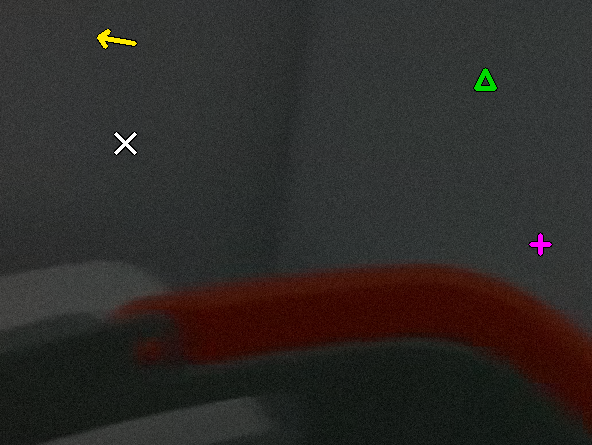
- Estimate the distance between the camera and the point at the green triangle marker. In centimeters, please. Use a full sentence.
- The range from the camera to the point at the green triangle marker is 60.0 centimeters.
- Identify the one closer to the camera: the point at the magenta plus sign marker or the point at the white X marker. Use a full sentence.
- In the depth comparison of the point at the magenta plus sign marker and the point at the white X marker, the closer one is the point at the magenta plus sign marker.
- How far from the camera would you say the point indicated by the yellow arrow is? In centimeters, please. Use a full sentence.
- The estimated depth of the point indicated by the yellow arrow from the camera is 70.8 centimeters.
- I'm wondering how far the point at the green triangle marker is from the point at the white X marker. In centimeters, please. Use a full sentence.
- Going straight from the point at the white X marker to the point at the green triangle marker covers 23.1 centimeters.
